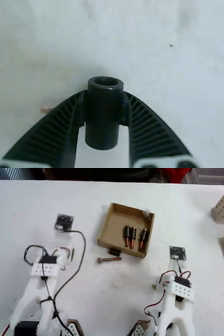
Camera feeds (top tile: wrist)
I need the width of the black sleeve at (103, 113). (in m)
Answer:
Something like 0.021 m.
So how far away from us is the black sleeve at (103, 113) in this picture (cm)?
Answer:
That's 12.1 cm.
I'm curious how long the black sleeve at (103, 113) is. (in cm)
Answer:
Best guess, 4.2 cm.
